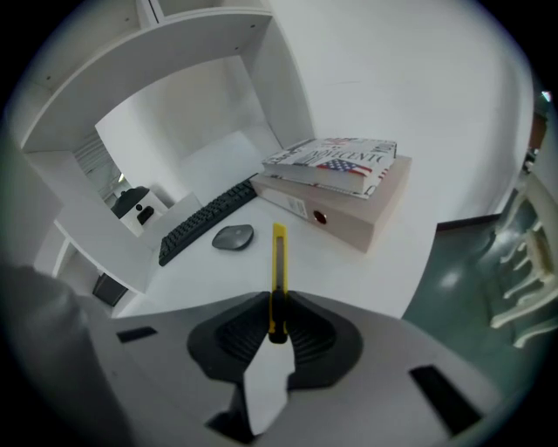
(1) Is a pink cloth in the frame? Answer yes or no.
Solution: no
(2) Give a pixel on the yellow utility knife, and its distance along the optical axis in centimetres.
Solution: (279, 266), 11.3 cm
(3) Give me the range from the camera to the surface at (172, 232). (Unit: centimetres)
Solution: 37.5 cm from the camera.
